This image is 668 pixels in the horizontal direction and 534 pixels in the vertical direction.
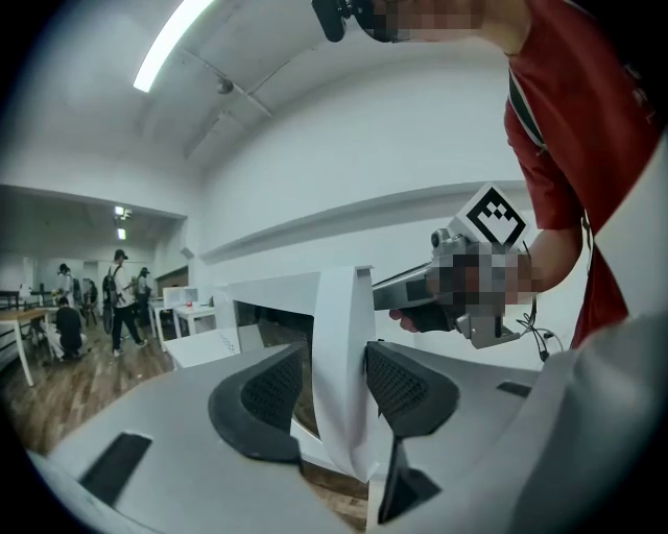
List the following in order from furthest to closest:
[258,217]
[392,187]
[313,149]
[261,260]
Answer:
[261,260] > [258,217] > [313,149] > [392,187]

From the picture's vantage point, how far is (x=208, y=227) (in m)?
1.835

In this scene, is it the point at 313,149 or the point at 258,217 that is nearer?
the point at 313,149

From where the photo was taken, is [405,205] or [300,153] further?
[300,153]

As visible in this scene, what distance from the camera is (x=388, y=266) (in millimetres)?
1061

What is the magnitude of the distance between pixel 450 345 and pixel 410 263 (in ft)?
1.962

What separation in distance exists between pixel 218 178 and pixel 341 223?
81.86 inches

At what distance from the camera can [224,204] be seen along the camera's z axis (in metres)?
1.674

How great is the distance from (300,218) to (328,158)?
1.773 ft

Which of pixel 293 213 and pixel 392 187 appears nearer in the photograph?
pixel 392 187

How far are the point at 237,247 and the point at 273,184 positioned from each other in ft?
3.041

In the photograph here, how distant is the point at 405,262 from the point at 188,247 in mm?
2813

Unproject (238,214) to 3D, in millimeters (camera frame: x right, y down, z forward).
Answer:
(-1064, -568, 1527)

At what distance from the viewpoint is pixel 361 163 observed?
1.001m

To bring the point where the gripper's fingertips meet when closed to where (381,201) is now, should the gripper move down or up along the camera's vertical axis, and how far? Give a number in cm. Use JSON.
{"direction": "up", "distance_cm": 49.3}

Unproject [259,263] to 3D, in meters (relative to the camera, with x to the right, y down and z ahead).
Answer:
(-0.805, -0.027, 1.571)

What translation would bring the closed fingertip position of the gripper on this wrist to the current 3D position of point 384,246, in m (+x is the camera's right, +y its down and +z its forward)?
(0.336, -0.189, 0.966)

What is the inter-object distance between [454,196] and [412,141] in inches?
18.90

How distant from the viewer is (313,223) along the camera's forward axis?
4.312 feet

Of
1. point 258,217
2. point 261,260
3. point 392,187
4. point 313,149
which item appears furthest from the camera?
point 261,260

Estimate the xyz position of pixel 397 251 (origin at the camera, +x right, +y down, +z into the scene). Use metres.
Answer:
(0.423, -0.097, 1.041)

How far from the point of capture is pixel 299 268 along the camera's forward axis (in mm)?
1361

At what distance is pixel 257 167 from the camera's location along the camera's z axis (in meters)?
1.451

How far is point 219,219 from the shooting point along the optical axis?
67.04 inches

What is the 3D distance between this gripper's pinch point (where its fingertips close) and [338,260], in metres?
1.107

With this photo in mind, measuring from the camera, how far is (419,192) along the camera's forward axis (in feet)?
2.925

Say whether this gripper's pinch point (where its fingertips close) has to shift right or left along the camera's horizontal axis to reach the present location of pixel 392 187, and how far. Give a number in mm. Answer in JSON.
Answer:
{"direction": "right", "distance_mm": 357}
